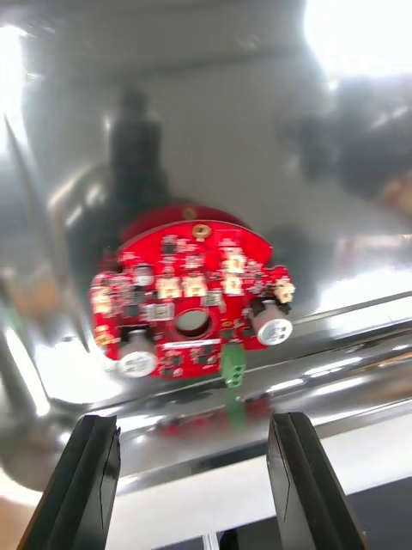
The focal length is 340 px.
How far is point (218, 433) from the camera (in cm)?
17.6
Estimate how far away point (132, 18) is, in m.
0.12
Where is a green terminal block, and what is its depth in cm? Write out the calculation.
Position in the image: (232, 359)
Endpoints: (233, 344), (233, 387)
Span in pixels = 387 − 344 = 43 px
True span ≈ 2.2 cm
Depth = focal length × true span / span in pixels = 340 × 2.2 / 43 = 17.4 cm
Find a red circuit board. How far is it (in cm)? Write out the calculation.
Position in the image: (219, 273)
Endpoints: (94, 310), (273, 289)
Span in pixels = √((273 − 94)² + (310 − 289)²) = 180 px
True span ≈ 8.0 cm
Depth = focal length × true span / span in pixels = 340 × 8.0 / 180 = 15.1 cm
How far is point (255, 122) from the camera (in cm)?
14.2
